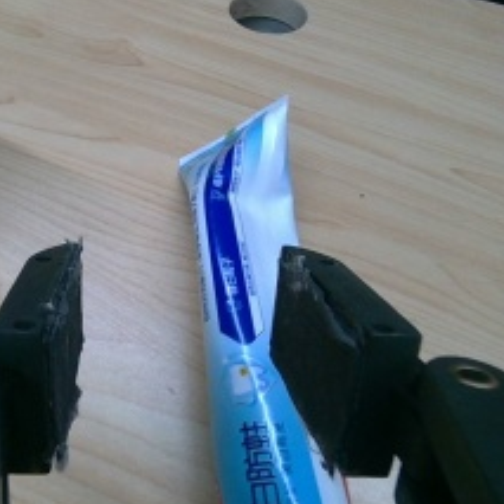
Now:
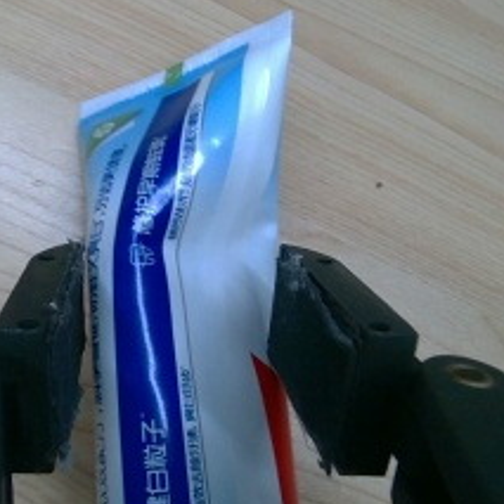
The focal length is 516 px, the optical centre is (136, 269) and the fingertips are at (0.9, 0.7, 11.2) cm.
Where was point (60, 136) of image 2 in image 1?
[170, 174]
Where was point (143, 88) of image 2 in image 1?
[212, 145]
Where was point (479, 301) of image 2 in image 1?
[433, 256]
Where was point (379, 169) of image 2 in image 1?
[362, 187]
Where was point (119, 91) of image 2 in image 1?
[199, 149]
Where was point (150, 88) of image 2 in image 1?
[218, 140]
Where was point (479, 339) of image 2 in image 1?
[434, 276]
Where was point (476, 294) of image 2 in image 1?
[431, 252]
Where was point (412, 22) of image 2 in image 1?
[378, 113]
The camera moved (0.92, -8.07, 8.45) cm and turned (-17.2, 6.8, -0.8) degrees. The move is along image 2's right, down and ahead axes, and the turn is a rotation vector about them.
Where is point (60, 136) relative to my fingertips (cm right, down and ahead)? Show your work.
In image 1: (170, 174)
Lens distortion: small
Corrected for the turn = (170, 174) rotated by (17.2, -6.8, 0.8) degrees = (111, -1)
Disparity in y = -1 - 136 = -137 px
Pixels from centre = -1 - 269 = -270 px
Depth = (focal length · move down - pixels from centre · move ahead) / disparity = (516 · (-8.07) - (-270) · 8.45) / (-137) = (-4164.12 - (-2281.5)) / (-137) = -1882.62 / (-137) = 13.7 cm
Right of the camera = (x - centre x) · depth / focal length = (60 - 136) · 13.7 / 516 = -2.0 cm
Down from the camera = (y - centre y) · depth / focal length = (136 - 269) · 13.7 / 516 = -3.5 cm
From the fingertips = (right, down, depth) - fingertips = (-2.0, -3.5, 13.7) - (0.9, 0.7, 11.2) = (-2.9, -4.2, 2.5) cm
Would closing now pinch that exact spot? no
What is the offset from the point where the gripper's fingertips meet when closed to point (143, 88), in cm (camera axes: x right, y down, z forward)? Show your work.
In image 1: (212, 145)
Lens distortion: small
Corrected for the turn = (212, 145) rotated by (17.2, -6.8, 0.8) degrees = (159, -34)
Disparity in y = -34 - 88 = -122 px
Pixels from centre = -34 - 269 = -303 px
Depth = (focal length · move down - pixels from centre · move ahead) / disparity = (516 · (-8.07) - (-303) · 8.45) / (-122) = (-4164.12 - (-2560.35)) / (-122) = -1603.77 / (-122) = 13.1 cm
Right of the camera = (x - centre x) · depth / focal length = (143 - 136) · 13.1 / 516 = 0.2 cm
Down from the camera = (y - centre y) · depth / focal length = (88 - 269) · 13.1 / 516 = -4.6 cm
From the fingertips = (right, down, depth) - fingertips = (0.2, -4.6, 13.1) - (0.9, 0.7, 11.2) = (-0.7, -5.3, 1.9) cm
Would closing now pinch that exact spot? no
